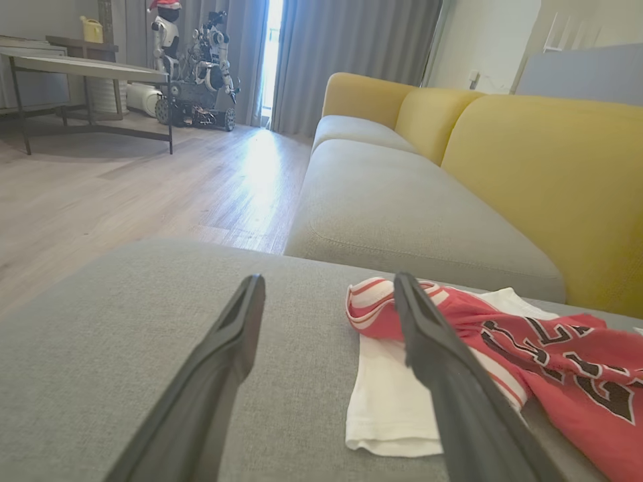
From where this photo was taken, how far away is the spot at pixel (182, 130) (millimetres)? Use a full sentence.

The spot at pixel (182, 130) appears at a camera distance of 2764 mm.

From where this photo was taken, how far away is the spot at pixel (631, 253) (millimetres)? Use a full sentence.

Measured from the camera, the spot at pixel (631, 253) is 562 mm away.

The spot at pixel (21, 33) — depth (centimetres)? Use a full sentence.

The spot at pixel (21, 33) sits 209.7 cm from the camera.

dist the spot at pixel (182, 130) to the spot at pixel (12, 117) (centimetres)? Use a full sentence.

Taking depth into account, the spot at pixel (182, 130) and the spot at pixel (12, 117) are 110.2 cm apart.

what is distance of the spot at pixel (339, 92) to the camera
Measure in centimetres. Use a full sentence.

The spot at pixel (339, 92) lies at roughly 274.2 cm from the camera.

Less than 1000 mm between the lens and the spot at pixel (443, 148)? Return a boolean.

False

